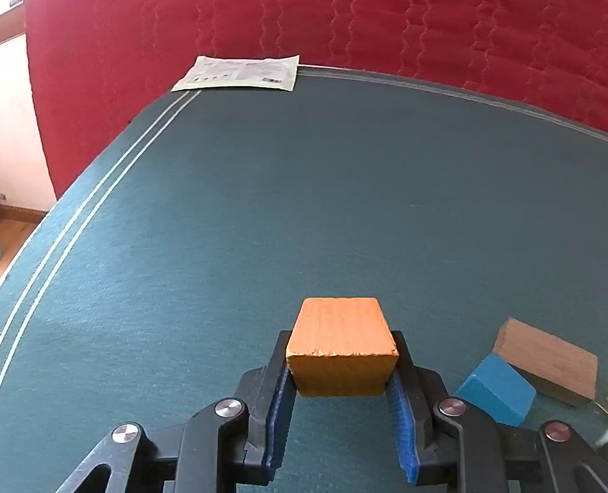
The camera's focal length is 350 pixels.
Of point (304, 439) and point (576, 125), nearest the camera position is point (304, 439).
Measured from the camera, the farther of point (360, 281) and point (607, 60) is point (607, 60).
Of point (254, 160) and point (238, 374), the camera is farther from point (254, 160).
Measured from the camera, point (518, 409) is 10.7 cm away.
A string stretched from point (576, 125) to point (238, 374) would measure 56.8 cm.
